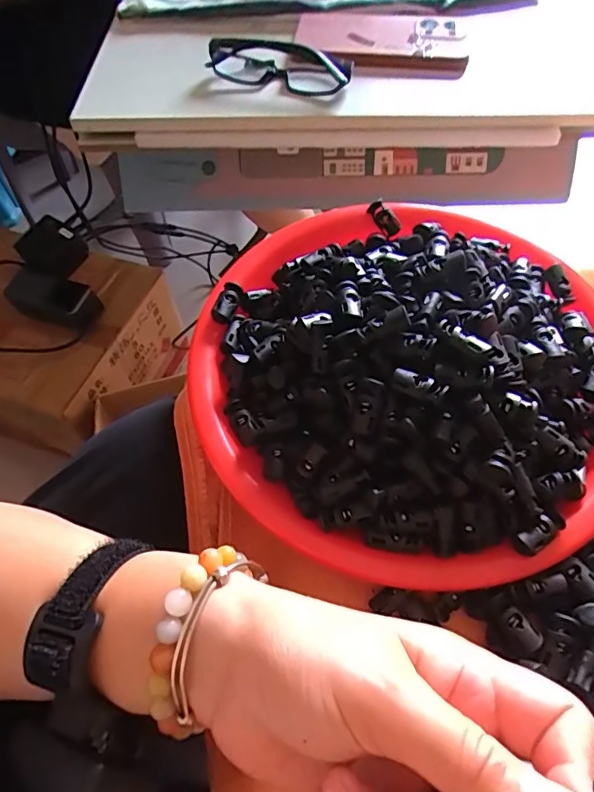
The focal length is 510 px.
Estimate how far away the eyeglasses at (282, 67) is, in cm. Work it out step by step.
Edge pixels: (208, 54), (351, 79)
Real size ≈ 13.9 cm
Size in pixels = √((351 − 208)² + (79 − 54)²) = 145 px
Distance = focal length × real size / size in pixels = 510 × 13.9 / 145 = 48.9 cm
